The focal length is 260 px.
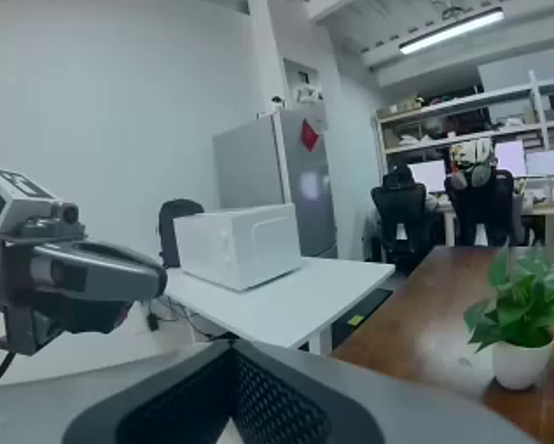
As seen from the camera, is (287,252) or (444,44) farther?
(444,44)

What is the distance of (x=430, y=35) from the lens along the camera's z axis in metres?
2.270

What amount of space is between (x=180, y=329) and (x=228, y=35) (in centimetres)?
224.4

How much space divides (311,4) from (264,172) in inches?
80.16

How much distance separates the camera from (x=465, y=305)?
1.992ft

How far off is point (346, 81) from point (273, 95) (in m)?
1.547

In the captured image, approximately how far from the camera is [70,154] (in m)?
1.113

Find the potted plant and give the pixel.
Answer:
(525, 317)

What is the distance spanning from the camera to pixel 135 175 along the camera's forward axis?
1.367 m

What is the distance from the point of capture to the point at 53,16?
96.6cm

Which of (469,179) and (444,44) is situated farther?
(444,44)

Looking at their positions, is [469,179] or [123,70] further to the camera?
[469,179]

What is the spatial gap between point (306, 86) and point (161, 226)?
1.721m

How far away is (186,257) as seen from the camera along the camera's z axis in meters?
1.076

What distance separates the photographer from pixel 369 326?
599 mm

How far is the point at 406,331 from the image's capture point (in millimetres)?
551

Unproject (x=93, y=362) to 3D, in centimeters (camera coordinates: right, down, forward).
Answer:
(-98.6, 79.7, 115.1)

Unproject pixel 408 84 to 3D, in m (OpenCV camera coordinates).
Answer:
(2.054, -2.061, 3.670)
